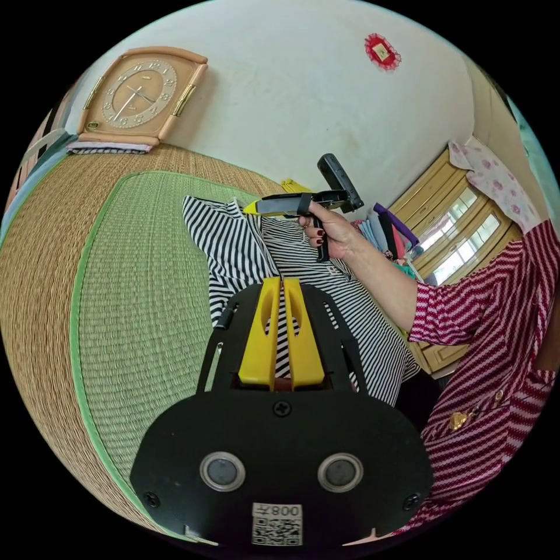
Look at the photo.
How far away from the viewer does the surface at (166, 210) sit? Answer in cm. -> 30.7
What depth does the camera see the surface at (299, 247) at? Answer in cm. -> 57.3
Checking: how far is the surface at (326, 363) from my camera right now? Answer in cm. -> 6.7
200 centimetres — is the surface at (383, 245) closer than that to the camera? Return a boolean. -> True
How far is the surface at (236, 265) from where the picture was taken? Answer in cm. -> 32.6
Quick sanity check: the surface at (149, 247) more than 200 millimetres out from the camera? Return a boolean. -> True
